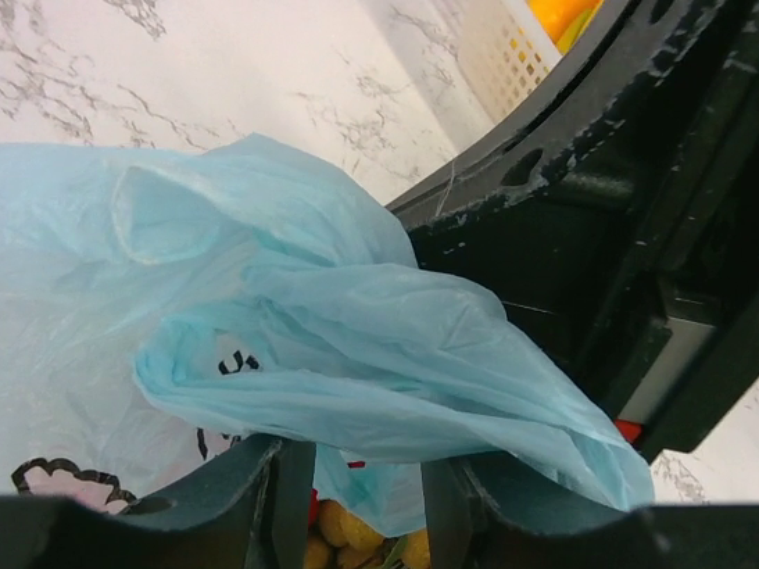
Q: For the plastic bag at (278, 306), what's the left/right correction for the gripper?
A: left: 1.9 centimetres
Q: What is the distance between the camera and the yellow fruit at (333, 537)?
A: 27.3 centimetres
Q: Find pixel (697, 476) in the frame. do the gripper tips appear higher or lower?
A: higher
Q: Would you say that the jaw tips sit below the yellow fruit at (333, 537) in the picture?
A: no
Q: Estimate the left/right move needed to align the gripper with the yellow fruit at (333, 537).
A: left: 1.7 centimetres
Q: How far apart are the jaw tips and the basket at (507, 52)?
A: 32.2 centimetres
